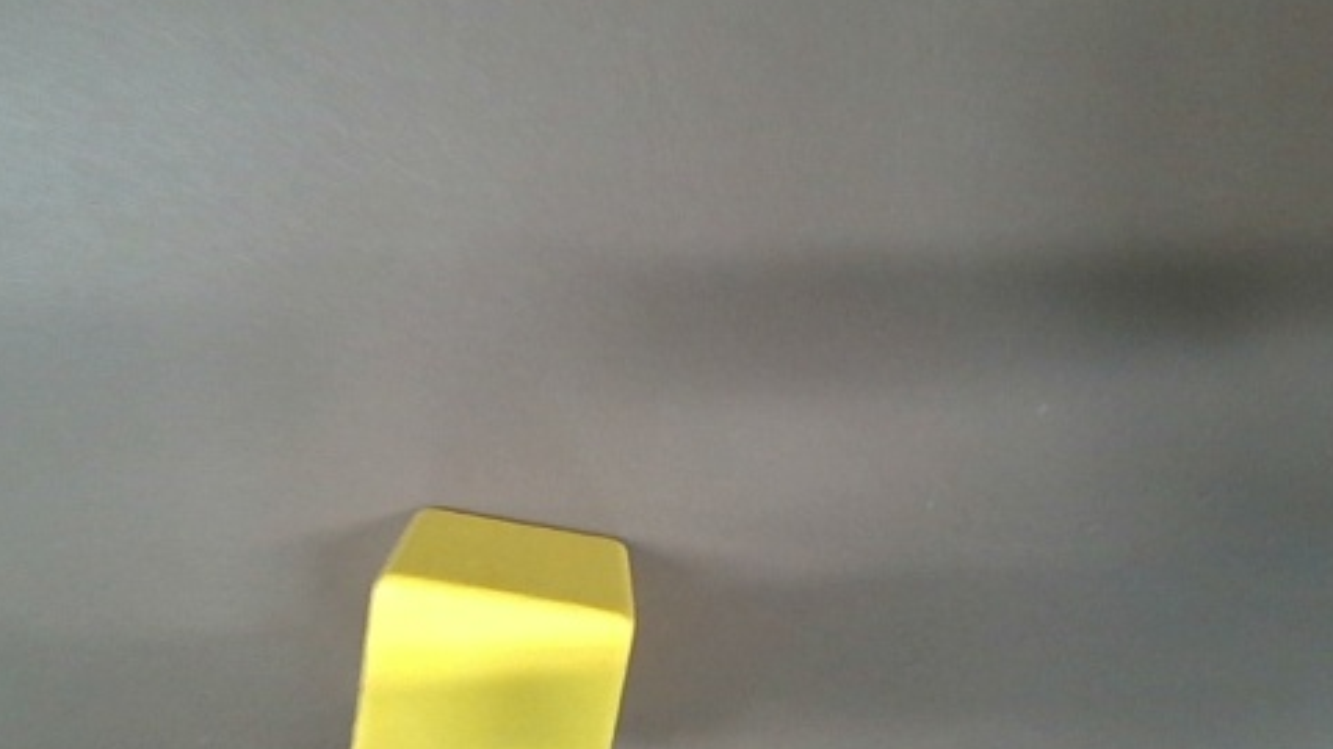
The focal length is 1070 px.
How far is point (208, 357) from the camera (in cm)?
23.8
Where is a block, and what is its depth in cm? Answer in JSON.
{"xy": [490, 675], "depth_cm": 20.4}
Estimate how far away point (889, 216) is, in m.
0.236
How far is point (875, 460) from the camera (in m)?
0.246
